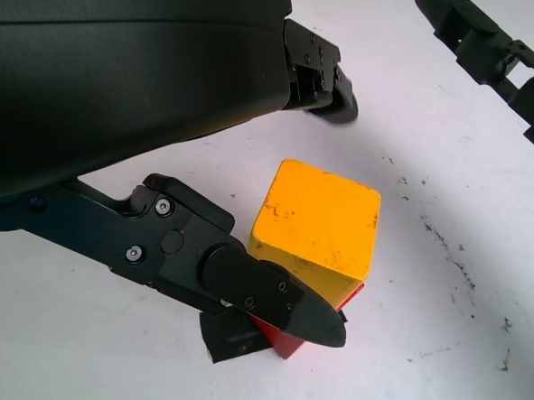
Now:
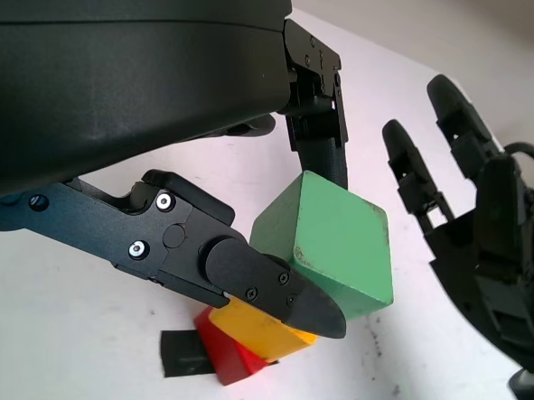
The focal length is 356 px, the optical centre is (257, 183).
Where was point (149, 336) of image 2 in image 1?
[187, 321]
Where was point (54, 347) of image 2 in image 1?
[81, 353]
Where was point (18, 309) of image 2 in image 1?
[34, 320]
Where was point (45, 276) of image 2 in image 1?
[57, 280]
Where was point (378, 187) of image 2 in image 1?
[421, 101]
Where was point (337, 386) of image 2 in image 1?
[428, 332]
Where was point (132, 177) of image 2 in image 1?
hidden
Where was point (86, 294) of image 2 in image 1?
[105, 290]
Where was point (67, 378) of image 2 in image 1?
[101, 385]
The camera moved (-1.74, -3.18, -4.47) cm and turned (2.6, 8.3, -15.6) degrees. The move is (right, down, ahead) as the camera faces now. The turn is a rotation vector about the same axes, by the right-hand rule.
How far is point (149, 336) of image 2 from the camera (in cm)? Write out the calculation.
Match in image 1: (187, 321)
Lens distortion: small
Corrected for the turn = (187, 321) rotated by (-2.6, -8.3, 15.6) degrees = (90, 314)
Shift in x = 90 - 149 = -59 px
Pixels from centre = 90 - 257 = -167 px
Depth = (focal length * move right - pixels from centre * move ahead) / shift = (356 * (-1.74) - (-167) * (-4.47)) / (-59) = (-619.44 - 746.49) / (-59) = -1365.93 / (-59) = 23.2 cm
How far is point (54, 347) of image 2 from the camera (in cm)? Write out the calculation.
Match in image 1: (81, 353)
Lens distortion: small
Corrected for the turn = (81, 353) rotated by (-2.6, -8.3, 15.6) degrees = (-41, 323)
Shift in x = -41 - 54 = -95 px
Pixels from centre = -41 - 257 = -298 px
Depth = (focal length * move right - pixels from centre * move ahead) / shift = (356 * (-1.74) - (-298) * (-4.47)) / (-95) = (-619.44 - 1332.06) / (-95) = -1951.5 / (-95) = 20.5 cm
